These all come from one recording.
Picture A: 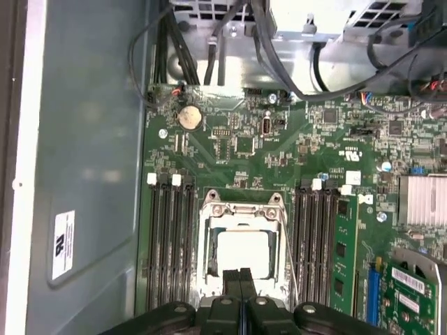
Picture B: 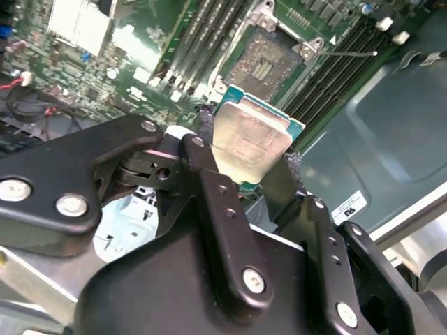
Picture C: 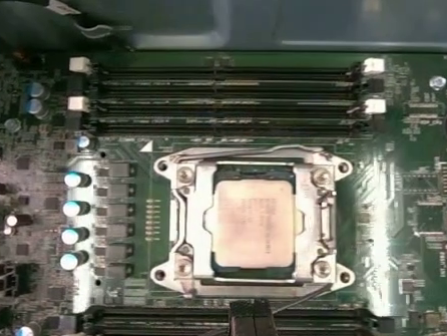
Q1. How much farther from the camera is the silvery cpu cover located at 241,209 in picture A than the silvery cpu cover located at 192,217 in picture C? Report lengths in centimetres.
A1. 3.4 cm

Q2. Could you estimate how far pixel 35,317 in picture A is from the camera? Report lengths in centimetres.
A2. 11.4 cm

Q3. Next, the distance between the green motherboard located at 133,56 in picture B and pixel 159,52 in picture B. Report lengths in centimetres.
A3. 2.5 cm

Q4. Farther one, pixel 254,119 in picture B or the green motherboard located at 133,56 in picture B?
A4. the green motherboard located at 133,56 in picture B

